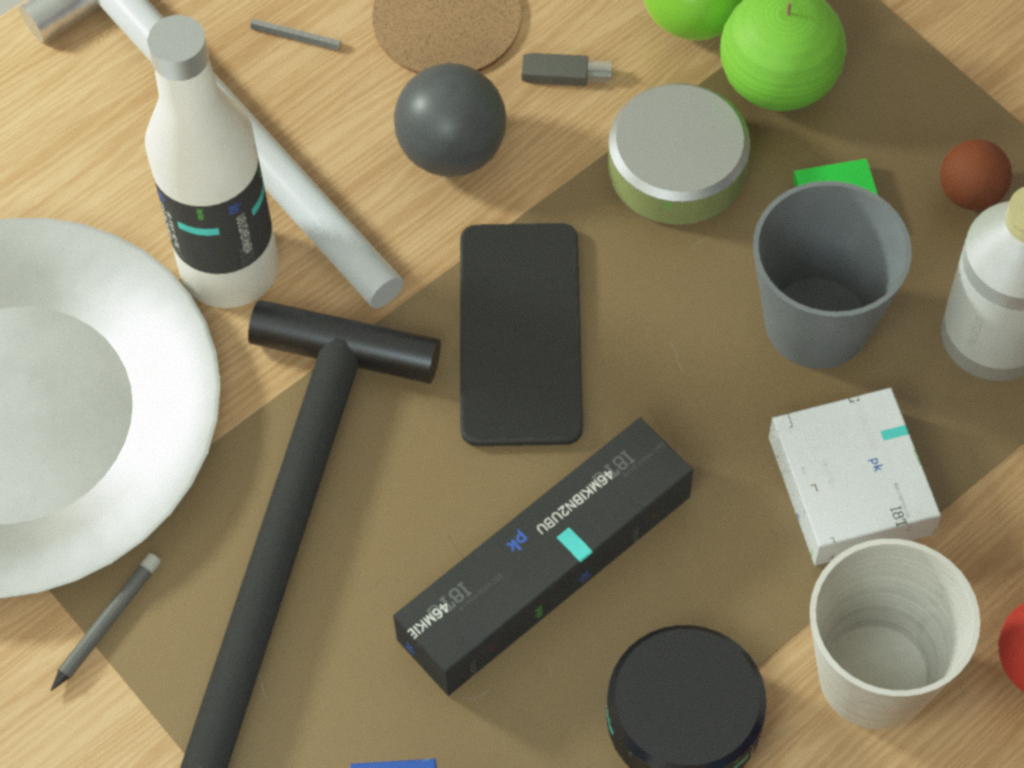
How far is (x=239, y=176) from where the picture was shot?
4.361 feet

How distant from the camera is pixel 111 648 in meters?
1.338

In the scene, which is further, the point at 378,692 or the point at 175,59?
the point at 378,692

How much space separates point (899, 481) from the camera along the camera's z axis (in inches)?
53.08

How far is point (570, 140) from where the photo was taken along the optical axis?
149.1 centimetres

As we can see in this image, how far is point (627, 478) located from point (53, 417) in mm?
339

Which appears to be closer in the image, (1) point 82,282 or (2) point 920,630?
(2) point 920,630

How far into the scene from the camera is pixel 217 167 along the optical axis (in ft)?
4.309

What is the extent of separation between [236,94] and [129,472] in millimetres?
271

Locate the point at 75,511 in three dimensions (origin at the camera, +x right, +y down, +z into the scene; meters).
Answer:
(-0.249, 0.073, 1.371)

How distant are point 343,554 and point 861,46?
46.9 cm

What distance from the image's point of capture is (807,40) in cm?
144.1

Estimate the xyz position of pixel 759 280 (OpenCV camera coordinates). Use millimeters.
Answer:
(140, -58, 1360)

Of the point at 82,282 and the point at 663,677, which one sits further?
the point at 82,282

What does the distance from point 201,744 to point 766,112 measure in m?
0.530

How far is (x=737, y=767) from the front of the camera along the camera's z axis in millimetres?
1285

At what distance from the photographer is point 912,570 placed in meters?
1.282
